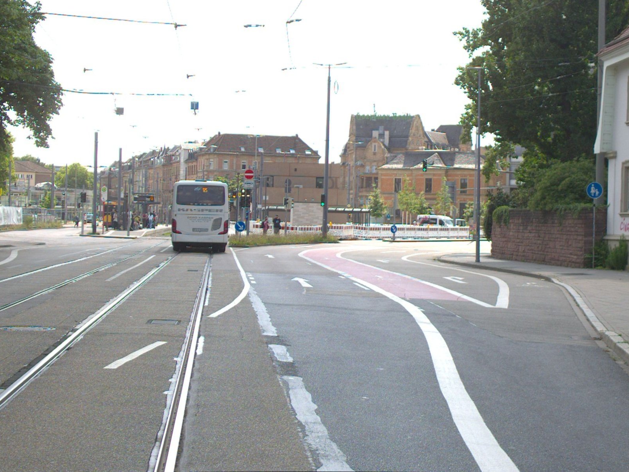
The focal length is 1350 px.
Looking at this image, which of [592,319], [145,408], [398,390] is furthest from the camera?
[592,319]

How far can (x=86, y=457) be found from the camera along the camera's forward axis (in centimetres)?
861

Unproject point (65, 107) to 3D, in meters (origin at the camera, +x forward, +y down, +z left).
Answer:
(61.46, -5.83, 11.42)

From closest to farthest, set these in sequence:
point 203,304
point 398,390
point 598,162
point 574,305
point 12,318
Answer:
point 398,390 < point 12,318 < point 203,304 < point 574,305 < point 598,162

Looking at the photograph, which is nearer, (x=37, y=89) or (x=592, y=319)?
(x=592, y=319)

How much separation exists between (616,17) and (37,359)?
42802 mm

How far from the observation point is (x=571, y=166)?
55.9 m

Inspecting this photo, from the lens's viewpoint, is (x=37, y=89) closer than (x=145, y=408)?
No

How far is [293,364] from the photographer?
14.4 metres

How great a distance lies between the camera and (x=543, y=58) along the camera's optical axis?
60.8 m

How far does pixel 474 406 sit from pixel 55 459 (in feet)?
15.9

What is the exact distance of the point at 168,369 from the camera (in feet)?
44.0

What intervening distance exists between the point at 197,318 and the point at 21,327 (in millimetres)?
3369

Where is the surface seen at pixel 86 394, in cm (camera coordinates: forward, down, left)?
(1145, 134, 194)

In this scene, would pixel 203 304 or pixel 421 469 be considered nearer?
pixel 421 469

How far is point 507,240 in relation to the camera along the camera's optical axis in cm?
6711

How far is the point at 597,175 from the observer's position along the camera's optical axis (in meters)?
55.4

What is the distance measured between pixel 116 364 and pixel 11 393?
2194 millimetres

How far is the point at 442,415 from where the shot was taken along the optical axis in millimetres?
11264

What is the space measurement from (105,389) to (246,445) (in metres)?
3.07

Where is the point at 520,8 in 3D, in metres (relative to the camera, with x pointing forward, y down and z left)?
(65.64, -10.97, -10.03)

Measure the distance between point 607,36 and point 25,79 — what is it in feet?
87.5

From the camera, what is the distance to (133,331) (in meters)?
17.3
